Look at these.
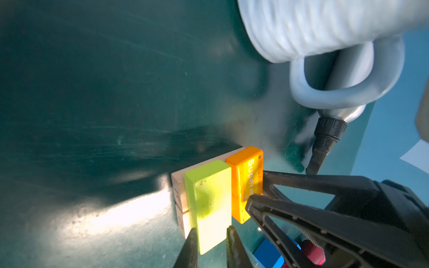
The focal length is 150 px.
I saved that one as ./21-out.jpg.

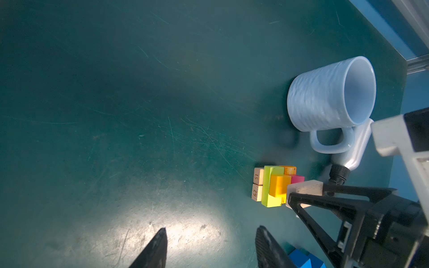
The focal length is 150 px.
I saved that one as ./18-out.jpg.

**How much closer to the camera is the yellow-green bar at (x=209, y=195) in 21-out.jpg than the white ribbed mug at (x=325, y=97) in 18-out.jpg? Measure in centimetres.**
11.7

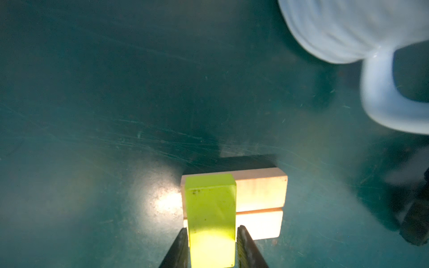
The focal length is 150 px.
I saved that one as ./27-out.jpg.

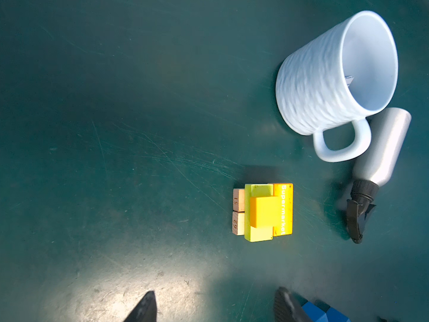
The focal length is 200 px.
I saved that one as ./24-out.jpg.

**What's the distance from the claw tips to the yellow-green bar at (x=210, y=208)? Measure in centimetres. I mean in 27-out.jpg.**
2.3

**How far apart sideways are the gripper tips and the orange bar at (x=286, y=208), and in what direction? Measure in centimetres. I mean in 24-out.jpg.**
8.7 right

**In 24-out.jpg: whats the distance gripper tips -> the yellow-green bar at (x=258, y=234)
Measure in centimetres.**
13.8

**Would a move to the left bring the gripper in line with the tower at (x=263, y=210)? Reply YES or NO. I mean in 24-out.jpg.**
NO

